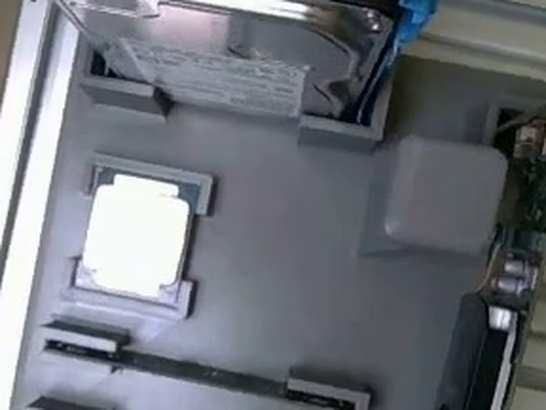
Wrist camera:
Give me the difference in range between the spot at (158, 80) and the spot at (294, 10), the first being farther. (in meters) Digits only. 0.099
i need the depth for the spot at (510, 344)
(in meters) Digits only. 0.259
I want to know how far the spot at (258, 257) is from the camera. (in meters) Digits only. 0.334
Determine whether the spot at (539, 276) is positioned farther from the camera than the spot at (279, 141). No.
What's the distance between the spot at (279, 141) and the spot at (539, 276)? (in meters) Digits only. 0.131
How far into the scene is the spot at (374, 2), counting from the camera? (in meters) Digits only. 0.194
If you measured straight from the spot at (258, 257) to the spot at (294, 10) with a ruler, what would you get? (in meters) Digits only. 0.154
Estimate the distance that separates the spot at (374, 2) and the spot at (158, 80). (in meters) Digits only. 0.125
